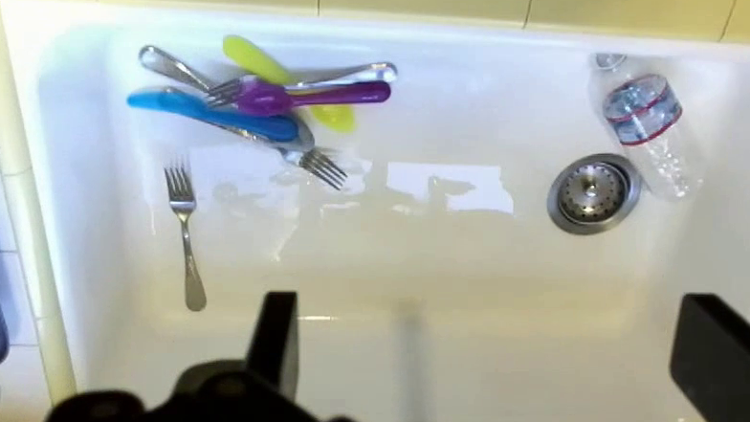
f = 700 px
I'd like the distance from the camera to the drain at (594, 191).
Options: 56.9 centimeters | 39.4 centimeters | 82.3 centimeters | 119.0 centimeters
82.3 centimeters
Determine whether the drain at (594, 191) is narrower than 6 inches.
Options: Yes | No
Yes
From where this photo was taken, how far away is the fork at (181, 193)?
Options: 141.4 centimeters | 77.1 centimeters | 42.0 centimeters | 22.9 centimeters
77.1 centimeters
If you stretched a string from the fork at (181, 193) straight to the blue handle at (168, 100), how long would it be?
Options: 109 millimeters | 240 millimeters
109 millimeters
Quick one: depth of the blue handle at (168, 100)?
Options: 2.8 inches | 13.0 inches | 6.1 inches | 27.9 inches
27.9 inches
